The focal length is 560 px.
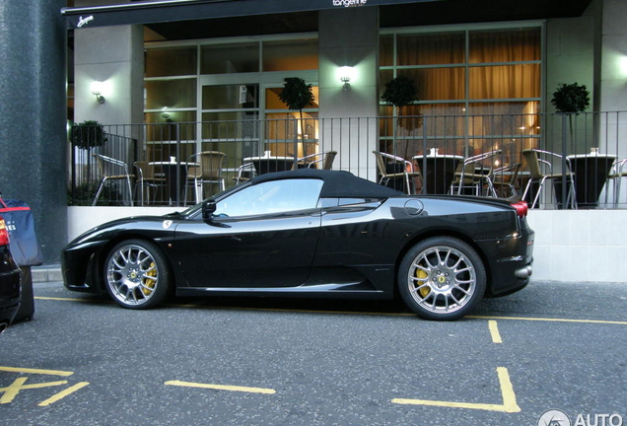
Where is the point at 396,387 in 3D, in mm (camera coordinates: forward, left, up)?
(3311, -489, -1021)

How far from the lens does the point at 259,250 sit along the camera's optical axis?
5.22 m

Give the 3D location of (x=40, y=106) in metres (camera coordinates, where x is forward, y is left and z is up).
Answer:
(7.89, 3.81, 1.50)

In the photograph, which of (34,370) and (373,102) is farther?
(373,102)

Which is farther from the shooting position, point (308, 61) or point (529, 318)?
point (308, 61)

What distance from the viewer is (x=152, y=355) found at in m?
3.97

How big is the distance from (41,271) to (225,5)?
178 inches

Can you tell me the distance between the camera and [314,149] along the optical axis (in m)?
12.2

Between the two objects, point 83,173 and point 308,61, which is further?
point 308,61

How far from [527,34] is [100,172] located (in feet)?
32.6

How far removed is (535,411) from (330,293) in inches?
94.0

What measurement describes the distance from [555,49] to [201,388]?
1210 centimetres

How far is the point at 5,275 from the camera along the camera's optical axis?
11.0ft

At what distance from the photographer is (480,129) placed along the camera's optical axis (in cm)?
1281

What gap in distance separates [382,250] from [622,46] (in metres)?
8.40

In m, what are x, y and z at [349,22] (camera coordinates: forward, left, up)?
(11.96, -0.76, 4.04)

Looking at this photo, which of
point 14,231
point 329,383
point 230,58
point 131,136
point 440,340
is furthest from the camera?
point 230,58

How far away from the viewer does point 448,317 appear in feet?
16.2

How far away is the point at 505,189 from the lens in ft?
35.1

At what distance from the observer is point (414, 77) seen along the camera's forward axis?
13539mm

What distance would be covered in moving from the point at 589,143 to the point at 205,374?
1063cm

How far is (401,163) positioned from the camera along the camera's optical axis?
1027 centimetres

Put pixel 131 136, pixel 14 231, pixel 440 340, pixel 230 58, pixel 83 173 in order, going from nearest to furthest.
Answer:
pixel 440 340 < pixel 14 231 < pixel 83 173 < pixel 131 136 < pixel 230 58
